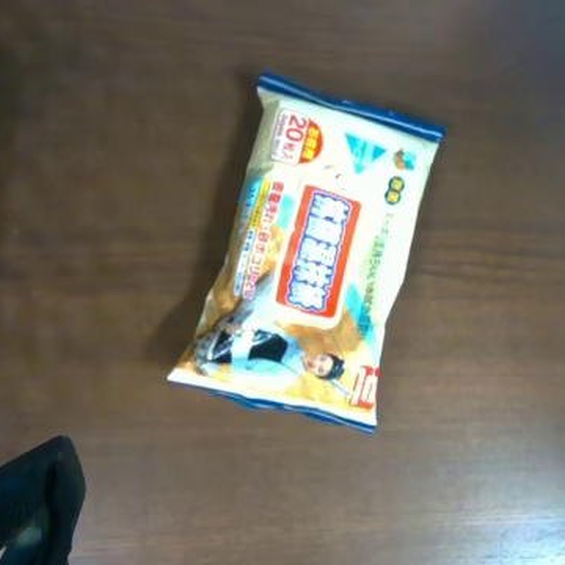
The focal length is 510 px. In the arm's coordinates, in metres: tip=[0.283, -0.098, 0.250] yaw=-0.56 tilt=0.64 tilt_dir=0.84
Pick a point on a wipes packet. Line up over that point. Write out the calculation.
Wipes packet: at (309, 275)
Going straight down, the gripper lands at: (286, 398)
Error right in the image ≈ 0.013 m
Error up in the image ≈ 0.079 m
Image right, in the arm's axes = (cos(yaw), sin(yaw)) = (cos(-0.56), sin(-0.56)) = (0.847, -0.531)
Image up, in the arm's axes = (-sin(yaw), cos(yaw)) = (0.531, 0.847)
Move = error right × image right + error up × image up = 0.013 × (0.847, -0.531) + 0.079 × (0.531, 0.847) = (0.053, 0.060) m
Goal = tip + move = (0.283, -0.098) + (0.053, 0.060) = (0.336, -0.038) m
Length of the move = √(0.053² + 0.060²) = 0.080 m
Lined up already (within 0.02 m)? 0.080 ≥ 0.02, so no
